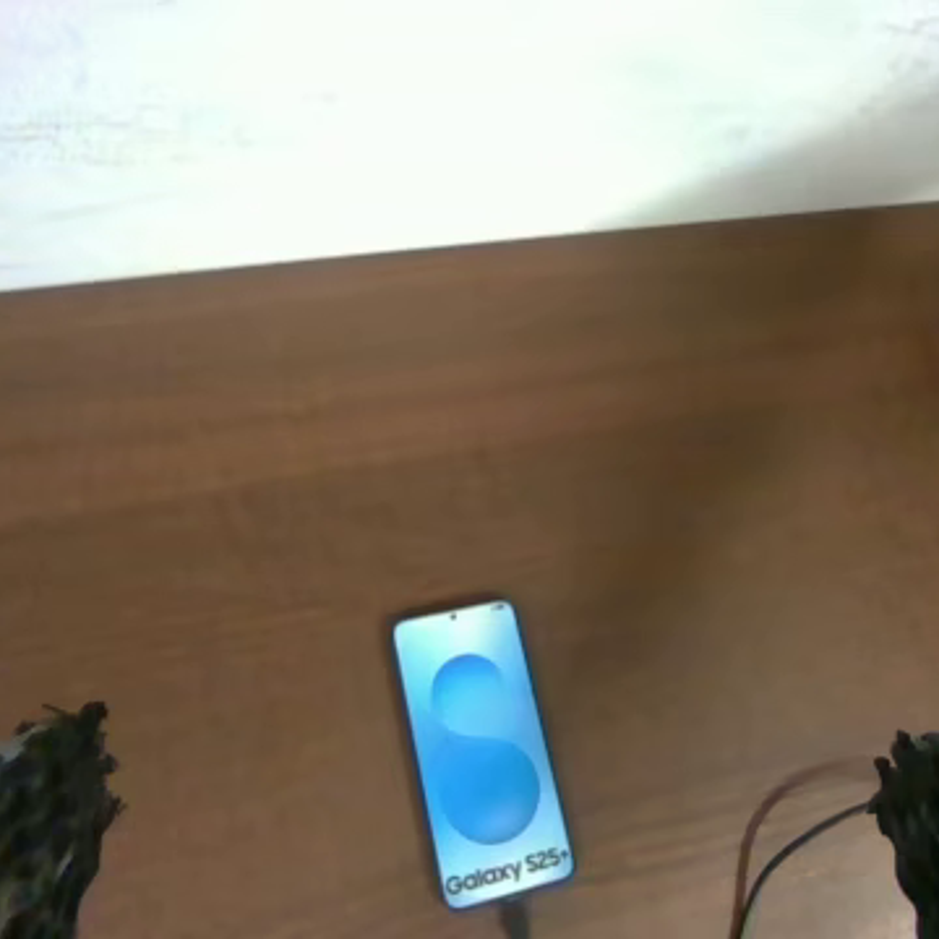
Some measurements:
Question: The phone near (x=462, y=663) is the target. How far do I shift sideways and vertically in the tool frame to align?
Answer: left by 2.9 cm, down by 24.3 cm

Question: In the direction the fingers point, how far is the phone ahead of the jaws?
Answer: 32.0 cm

